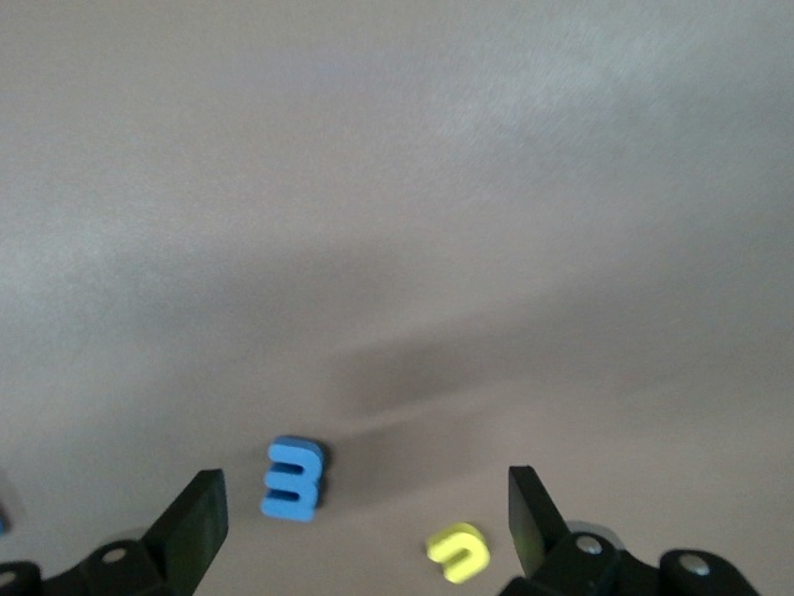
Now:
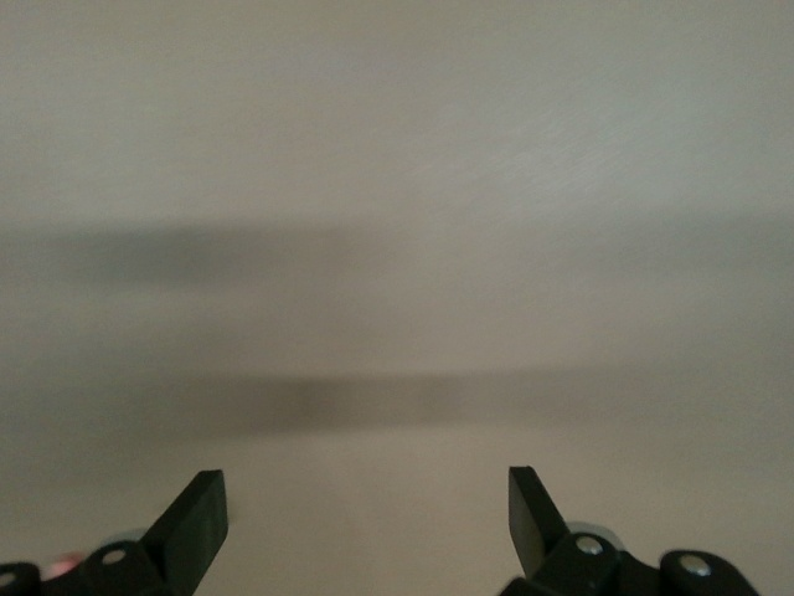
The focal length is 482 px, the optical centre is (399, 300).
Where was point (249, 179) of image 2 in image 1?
[434, 129]
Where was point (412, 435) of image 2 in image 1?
[694, 381]
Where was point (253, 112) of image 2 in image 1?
[418, 44]
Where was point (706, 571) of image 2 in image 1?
on the gripper
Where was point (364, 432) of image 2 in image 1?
[636, 395]
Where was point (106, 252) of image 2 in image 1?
[287, 271]
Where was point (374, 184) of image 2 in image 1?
[584, 87]
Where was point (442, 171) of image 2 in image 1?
[664, 44]
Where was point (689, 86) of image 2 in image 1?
out of view
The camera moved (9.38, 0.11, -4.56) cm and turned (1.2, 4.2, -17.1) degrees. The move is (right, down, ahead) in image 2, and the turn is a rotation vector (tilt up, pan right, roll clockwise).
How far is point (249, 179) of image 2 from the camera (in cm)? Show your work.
Match in image 1: (434, 129)
Lens distortion: small
Corrected for the turn = (434, 129) rotated by (-1.2, -4.2, 17.1) degrees = (446, 154)
Parallax in x = 446 - 249 = 197 px
Pixels from centre = 446 - 399 = 47 px
Depth = (focal length · move right - pixels from centre · move ahead) / parallax = (482 · 9.38 - 47 · (-4.56)) / 197 = (4521.16 - (-214.32)) / 197 = 4735.48 / 197 = 24.0 cm
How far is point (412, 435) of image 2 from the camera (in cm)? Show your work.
Match in image 1: (694, 381)
Lens distortion: small
Corrected for the turn = (694, 381) rotated by (-1.2, -4.2, 17.1) degrees = (613, 463)
Parallax in x = 613 - 412 = 201 px
Pixels from centre = 613 - 399 = 214 px
Depth = (focal length · move right - pixels from centre · move ahead) / parallax = (482 · 9.38 - 214 · (-4.56)) / 201 = (4521.16 - (-975.84)) / 201 = 5497 / 201 = 27.3 cm
